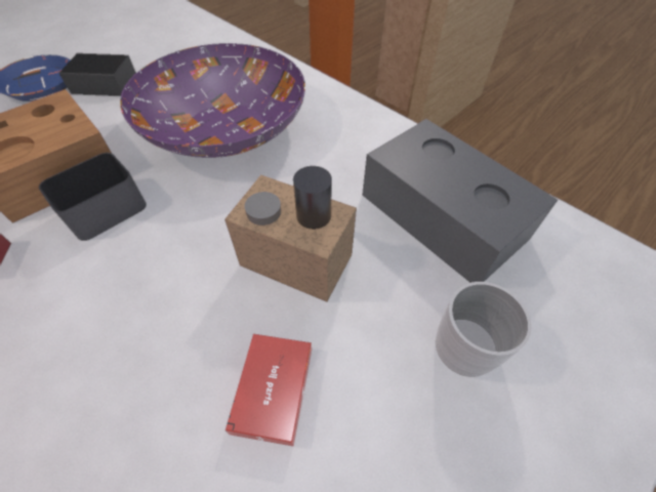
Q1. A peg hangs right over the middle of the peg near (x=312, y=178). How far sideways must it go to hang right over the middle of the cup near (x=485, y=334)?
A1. 13 centimetres.

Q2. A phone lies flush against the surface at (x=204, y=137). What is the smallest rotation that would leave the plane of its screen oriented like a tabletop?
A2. 0 degrees.

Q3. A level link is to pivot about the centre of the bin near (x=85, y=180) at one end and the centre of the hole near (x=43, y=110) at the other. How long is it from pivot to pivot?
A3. 11 centimetres.

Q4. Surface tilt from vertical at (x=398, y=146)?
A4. 90 degrees.

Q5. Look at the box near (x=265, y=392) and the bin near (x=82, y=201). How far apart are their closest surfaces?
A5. 18 centimetres.

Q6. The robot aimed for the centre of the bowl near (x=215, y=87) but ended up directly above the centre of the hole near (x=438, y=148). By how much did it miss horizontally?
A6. 23 centimetres.

